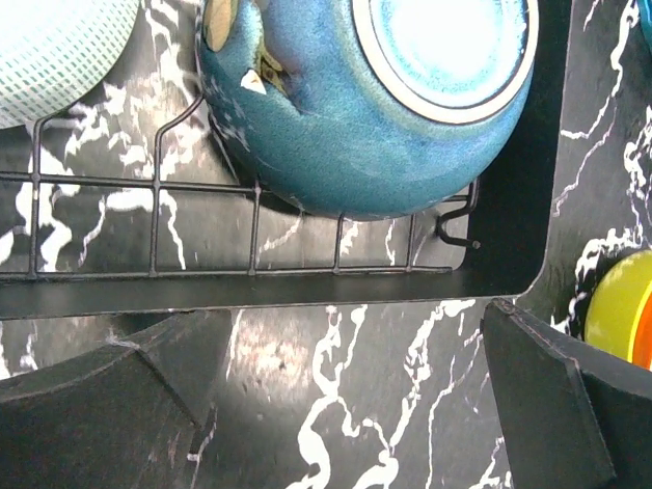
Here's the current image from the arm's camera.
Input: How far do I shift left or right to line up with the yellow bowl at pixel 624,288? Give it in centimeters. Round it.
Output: 15 centimeters to the right
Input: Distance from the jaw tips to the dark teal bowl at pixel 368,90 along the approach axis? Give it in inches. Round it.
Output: roughly 1 inch
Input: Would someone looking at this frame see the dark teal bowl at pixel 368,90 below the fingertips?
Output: nope
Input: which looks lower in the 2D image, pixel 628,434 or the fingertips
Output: pixel 628,434
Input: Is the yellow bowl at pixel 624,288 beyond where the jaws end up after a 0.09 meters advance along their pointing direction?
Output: nope
